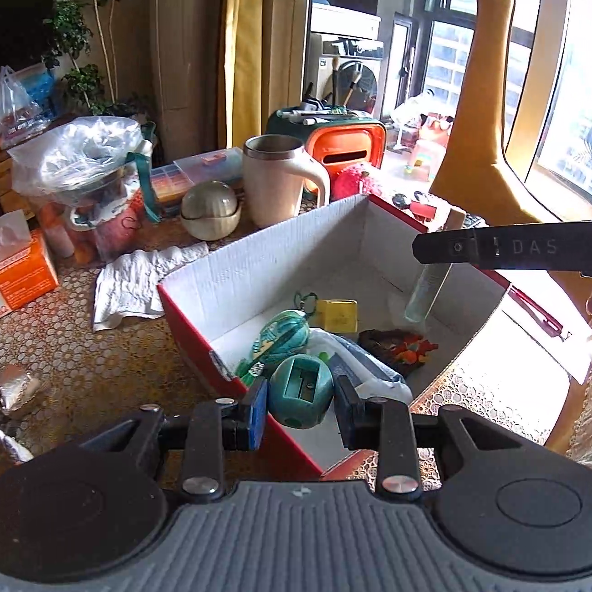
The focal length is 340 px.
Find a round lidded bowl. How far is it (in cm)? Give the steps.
Location: (211, 210)
Endpoints: (181, 224), (237, 198)
Size in the image = √((237 - 181)² + (224 - 198)²) = 62 px
Real size ≈ 8.9 cm
Depth = focal length · real size / size in the image = 340 · 8.9 / 62 = 48.8 cm
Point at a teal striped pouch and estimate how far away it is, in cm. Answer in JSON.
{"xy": [282, 337], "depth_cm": 29.5}
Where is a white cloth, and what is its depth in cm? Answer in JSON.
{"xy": [140, 278], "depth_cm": 43.1}
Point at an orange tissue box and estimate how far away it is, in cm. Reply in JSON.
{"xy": [13, 273], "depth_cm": 34.5}
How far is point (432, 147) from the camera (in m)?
1.958
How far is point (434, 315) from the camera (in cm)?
40.8
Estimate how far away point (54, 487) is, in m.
0.048
